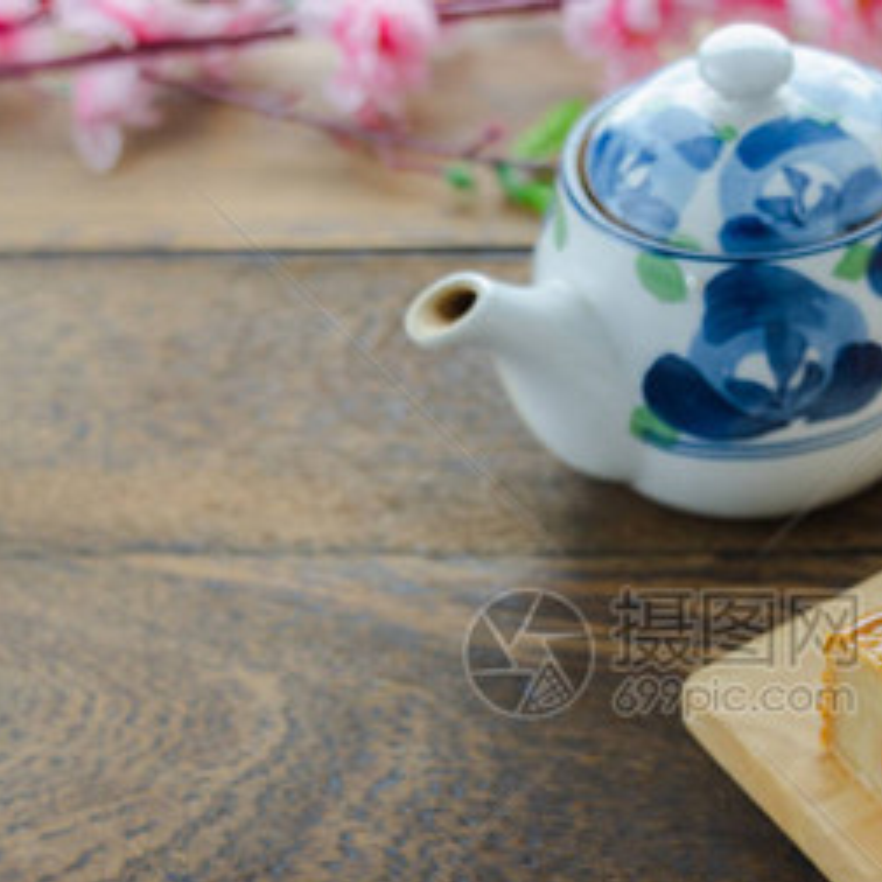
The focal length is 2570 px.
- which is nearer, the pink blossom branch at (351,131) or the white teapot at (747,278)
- The white teapot
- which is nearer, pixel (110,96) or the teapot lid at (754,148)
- The teapot lid at (754,148)
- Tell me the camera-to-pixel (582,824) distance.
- 23.4 inches
